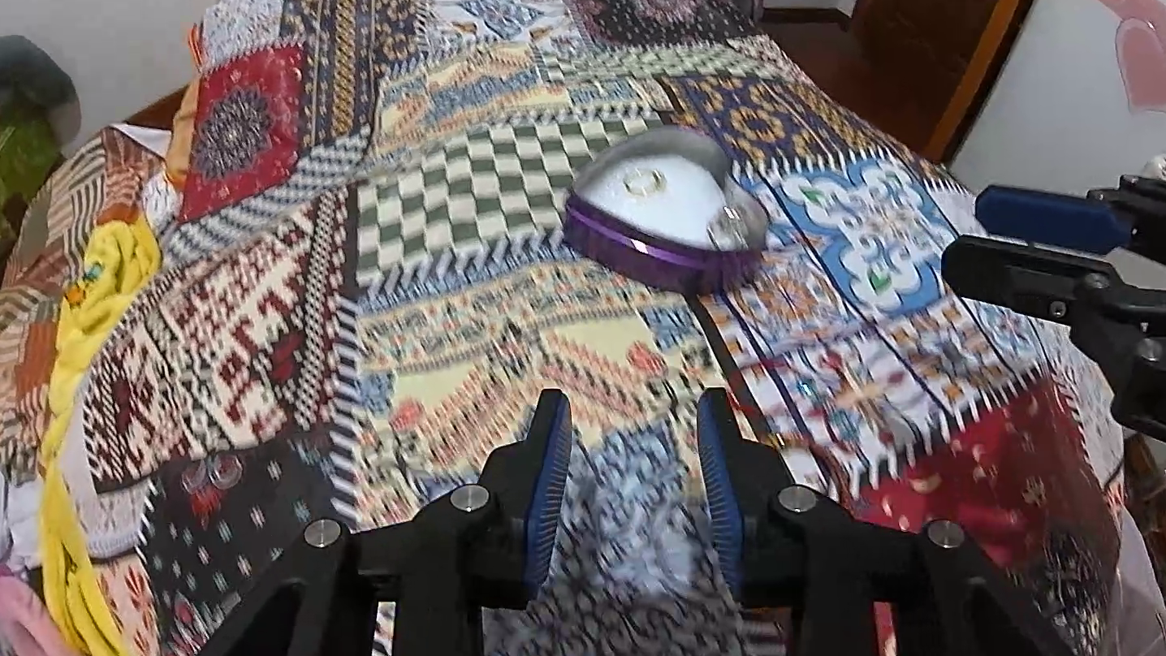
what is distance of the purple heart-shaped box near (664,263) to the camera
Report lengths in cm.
23.0 centimeters
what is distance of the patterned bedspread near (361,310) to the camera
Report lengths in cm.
22.3 centimeters
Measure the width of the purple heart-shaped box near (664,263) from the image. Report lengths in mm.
97 millimeters
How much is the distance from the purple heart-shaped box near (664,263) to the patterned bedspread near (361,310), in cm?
15.3 centimeters
